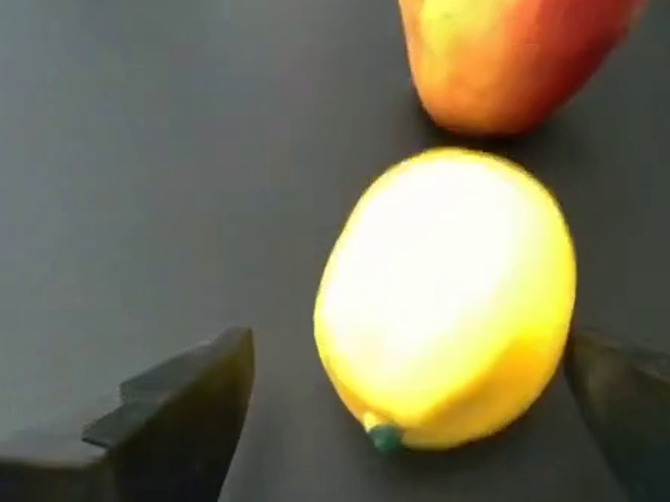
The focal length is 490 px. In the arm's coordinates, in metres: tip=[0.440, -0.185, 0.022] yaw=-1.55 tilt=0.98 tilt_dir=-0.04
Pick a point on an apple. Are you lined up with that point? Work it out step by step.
Apple: pixel (513, 56)
Spot straight below the gripper: (411, 357)
Gap right in the image ≈ 0.028 m
Gap up in the image ≈ 0.077 m
Image right, in the arm's axes = (cos(yaw), sin(yaw)) = (cos(-1.55), sin(-1.55)) = (0.021, -1.000)
Image up, in the arm's axes = (-sin(yaw), cos(yaw)) = (1.000, 0.021)
Move = gap right · image right + gap up · image up = 0.028 · (0.021, -1.000) + 0.077 · (1.000, 0.021) = (0.078, -0.026) m
Target = tip + move = (0.440, -0.185) + (0.078, -0.026) = (0.518, -0.211) m
Distance to move = √(0.078² + (-0.026)²) = 0.082 m
Lined up (within 0.02 m)? 0.082 ≥ 0.02, so no
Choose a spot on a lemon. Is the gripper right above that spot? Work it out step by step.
Lemon: pixel (450, 297)
Spot straight below the gripper: (411, 357)
Gap right in the image ≈ 0.003 m
Gap up in the image ≈ 0.001 m
Image right, in the arm's axes = (cos(yaw), sin(yaw)) = (cos(-1.55), sin(-1.55)) = (0.021, -1.000)
Image up, in the arm's axes = (-sin(yaw), cos(yaw)) = (1.000, 0.021)
Move = gap right · image right + gap up · image up = 0.003 · (0.021, -1.000) + 0.001 · (1.000, 0.021) = (0.001, -0.003) m
Target = tip + move = (0.440, -0.185) + (0.001, -0.003) = (0.441, -0.188) m
Distance to move = √(0.001² + (-0.003)²) = 0.003 m
Lined up (within 0.02 m)? 0.003 < 0.02, so yes
